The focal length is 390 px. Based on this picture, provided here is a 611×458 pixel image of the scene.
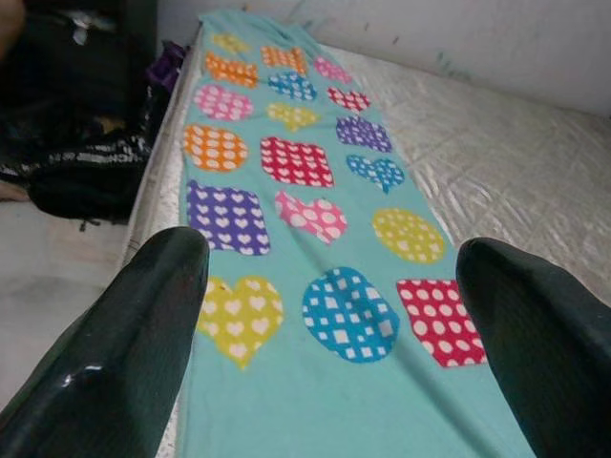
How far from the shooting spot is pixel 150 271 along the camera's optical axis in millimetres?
74

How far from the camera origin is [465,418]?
435mm

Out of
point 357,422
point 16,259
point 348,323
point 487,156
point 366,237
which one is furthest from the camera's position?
point 487,156

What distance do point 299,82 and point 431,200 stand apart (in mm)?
459

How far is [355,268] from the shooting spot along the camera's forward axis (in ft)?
1.85

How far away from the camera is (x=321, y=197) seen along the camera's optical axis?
661mm

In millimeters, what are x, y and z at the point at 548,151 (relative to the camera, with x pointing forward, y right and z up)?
(1148, 712, 231)

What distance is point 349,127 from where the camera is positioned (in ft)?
2.90

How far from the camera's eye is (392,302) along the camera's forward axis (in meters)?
0.54

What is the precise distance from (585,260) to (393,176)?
1.342 ft

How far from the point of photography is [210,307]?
1.476 feet

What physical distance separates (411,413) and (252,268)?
0.26m

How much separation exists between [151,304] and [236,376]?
0.37m

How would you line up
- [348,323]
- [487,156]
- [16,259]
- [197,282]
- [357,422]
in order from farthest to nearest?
1. [487,156]
2. [16,259]
3. [348,323]
4. [357,422]
5. [197,282]

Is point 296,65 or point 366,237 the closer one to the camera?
point 366,237

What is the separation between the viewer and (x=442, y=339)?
51.2 centimetres

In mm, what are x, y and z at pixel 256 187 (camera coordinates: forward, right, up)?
(633, -88, 67)

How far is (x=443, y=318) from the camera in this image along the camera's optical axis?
0.54 metres

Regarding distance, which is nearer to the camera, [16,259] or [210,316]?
[210,316]

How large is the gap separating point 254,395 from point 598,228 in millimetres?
875

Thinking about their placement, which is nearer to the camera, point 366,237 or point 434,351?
point 434,351

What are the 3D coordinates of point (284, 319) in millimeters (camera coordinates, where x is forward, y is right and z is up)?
(470, -31, -110)

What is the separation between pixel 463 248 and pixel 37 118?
3.703 ft
